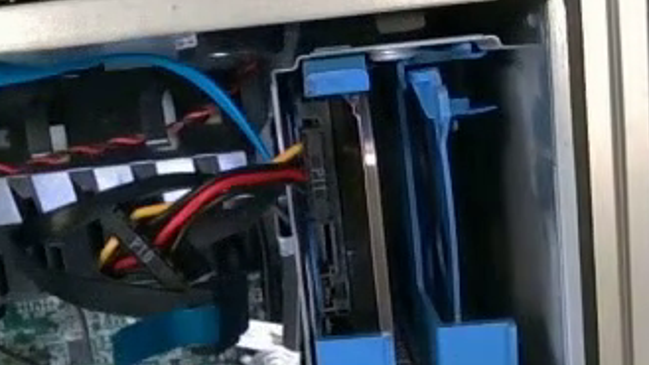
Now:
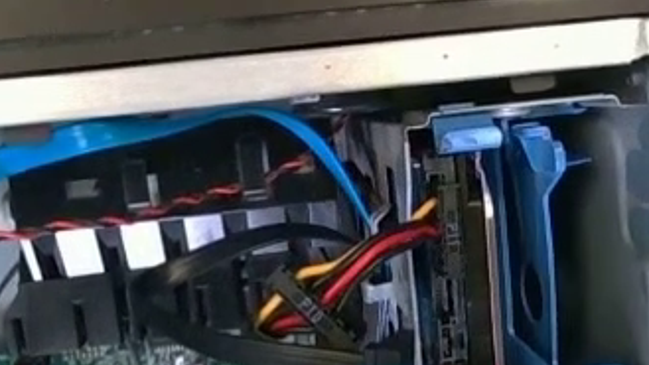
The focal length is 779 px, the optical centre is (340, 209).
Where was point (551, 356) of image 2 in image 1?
[453, 310]
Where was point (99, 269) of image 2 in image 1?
[17, 219]
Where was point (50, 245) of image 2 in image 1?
out of view
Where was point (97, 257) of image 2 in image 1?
[13, 207]
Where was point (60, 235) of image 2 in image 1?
out of view
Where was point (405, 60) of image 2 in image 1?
out of view
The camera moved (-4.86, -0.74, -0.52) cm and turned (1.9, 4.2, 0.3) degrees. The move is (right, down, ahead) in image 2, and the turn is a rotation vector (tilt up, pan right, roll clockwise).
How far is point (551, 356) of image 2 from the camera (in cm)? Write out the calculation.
Match in image 1: (453, 310)
Lens distortion: small
Corrected for the turn = (453, 310) rotated by (-1.9, -4.2, -0.3) degrees = (396, 335)
Shift in x = 396 - 551 = -155 px
Pixels from centre = 396 - 340 = 56 px
Depth = (focal length * move right - pixels from centre * move ahead) / shift = (779 * (-4.86) - 56 * (-0.52)) / (-155) = (-3785.94 - (-29.12)) / (-155) = -3756.82 / (-155) = 24.2 cm
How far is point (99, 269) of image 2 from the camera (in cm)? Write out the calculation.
Match in image 1: (17, 219)
Lens distortion: small
Corrected for the turn = (17, 219) rotated by (-1.9, -4.2, -0.3) degrees = (-52, 248)
Shift in x = -52 - 99 = -151 px
Pixels from centre = -52 - 340 = -392 px
Depth = (focal length * move right - pixels from centre * move ahead) / shift = (779 * (-4.86) - (-392) * (-0.52)) / (-151) = (-3785.94 - 203.84) / (-151) = -3989.78 / (-151) = 26.4 cm
